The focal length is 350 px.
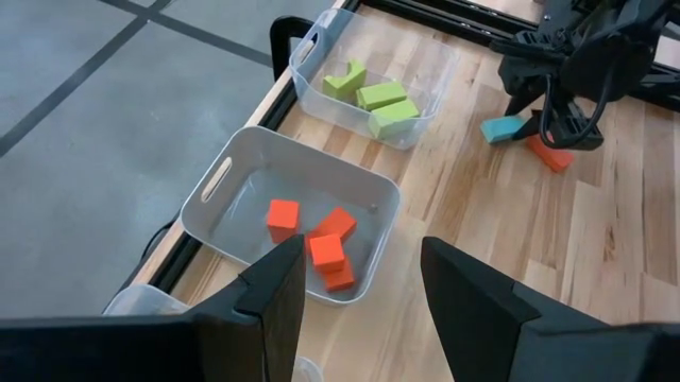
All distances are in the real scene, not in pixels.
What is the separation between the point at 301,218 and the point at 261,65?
147.3 centimetres

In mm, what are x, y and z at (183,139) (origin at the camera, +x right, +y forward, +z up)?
(-683, 1472, 235)

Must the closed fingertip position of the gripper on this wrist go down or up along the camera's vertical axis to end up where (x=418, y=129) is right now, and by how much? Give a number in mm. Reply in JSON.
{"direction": "up", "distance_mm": 104}

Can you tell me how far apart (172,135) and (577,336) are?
164.8 cm

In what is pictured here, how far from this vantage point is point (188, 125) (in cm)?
150.4

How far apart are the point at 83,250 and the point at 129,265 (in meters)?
0.185

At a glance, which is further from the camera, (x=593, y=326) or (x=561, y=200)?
(x=561, y=200)

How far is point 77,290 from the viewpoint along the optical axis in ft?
3.868

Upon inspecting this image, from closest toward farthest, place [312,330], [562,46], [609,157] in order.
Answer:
[312,330]
[562,46]
[609,157]

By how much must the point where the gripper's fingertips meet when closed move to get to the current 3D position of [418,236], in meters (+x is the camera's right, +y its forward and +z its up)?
(0.082, 0.309, -0.032)

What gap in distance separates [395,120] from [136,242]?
3.940 ft

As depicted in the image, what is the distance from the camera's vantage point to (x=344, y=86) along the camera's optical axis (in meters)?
0.479

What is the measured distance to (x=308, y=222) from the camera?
16.27 inches

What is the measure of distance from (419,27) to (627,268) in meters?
0.469

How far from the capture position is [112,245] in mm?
1253

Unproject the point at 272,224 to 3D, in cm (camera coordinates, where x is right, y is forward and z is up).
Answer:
(-7.1, 34.9, -3.1)

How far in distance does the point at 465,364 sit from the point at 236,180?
376 millimetres

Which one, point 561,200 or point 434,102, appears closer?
point 561,200

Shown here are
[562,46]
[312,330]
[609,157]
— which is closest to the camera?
[312,330]

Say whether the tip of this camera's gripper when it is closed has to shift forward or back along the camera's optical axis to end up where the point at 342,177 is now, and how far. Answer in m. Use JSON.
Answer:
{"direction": "forward", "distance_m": 0.283}

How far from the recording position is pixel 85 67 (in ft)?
5.314

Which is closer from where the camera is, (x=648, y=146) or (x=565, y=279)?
(x=565, y=279)

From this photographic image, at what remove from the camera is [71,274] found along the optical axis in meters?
1.201

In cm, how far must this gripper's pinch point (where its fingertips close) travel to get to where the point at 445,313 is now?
2.9

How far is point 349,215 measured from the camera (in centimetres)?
39.2

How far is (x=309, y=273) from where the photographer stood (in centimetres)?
38.6

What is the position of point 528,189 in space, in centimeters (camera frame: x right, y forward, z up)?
(24.9, 45.7, 0.6)
